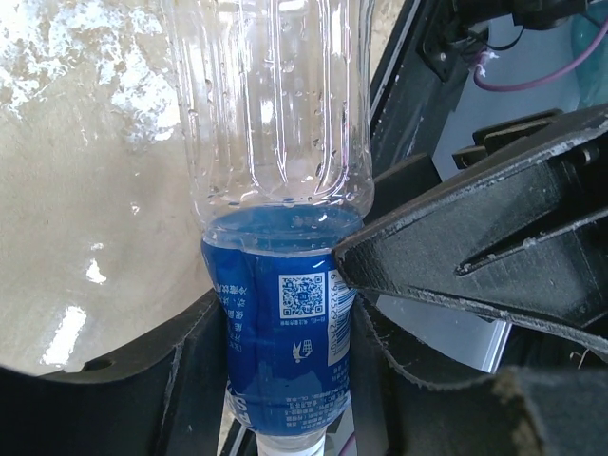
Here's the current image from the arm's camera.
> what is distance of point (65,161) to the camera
~236 millimetres
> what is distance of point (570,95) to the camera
~801 millimetres
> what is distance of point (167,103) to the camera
~271 millimetres
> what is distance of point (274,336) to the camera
~112 millimetres
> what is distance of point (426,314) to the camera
~541 millimetres
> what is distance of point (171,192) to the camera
~284 millimetres
